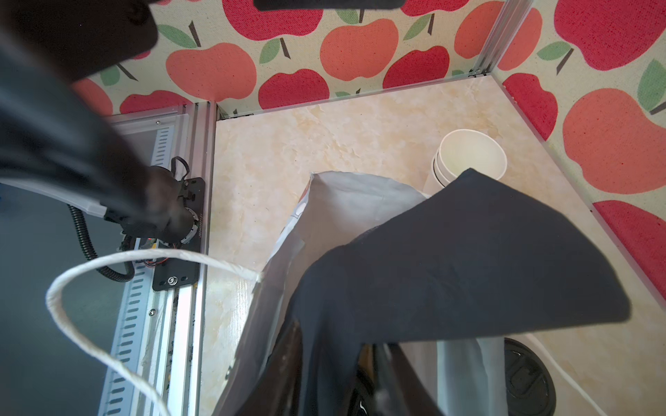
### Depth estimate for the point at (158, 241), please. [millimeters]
381mm

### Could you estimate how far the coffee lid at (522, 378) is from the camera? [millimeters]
289mm

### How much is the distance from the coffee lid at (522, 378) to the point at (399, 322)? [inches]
13.0in

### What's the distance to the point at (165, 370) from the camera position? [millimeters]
339mm

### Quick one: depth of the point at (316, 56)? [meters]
0.542m

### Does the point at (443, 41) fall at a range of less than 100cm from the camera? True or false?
True

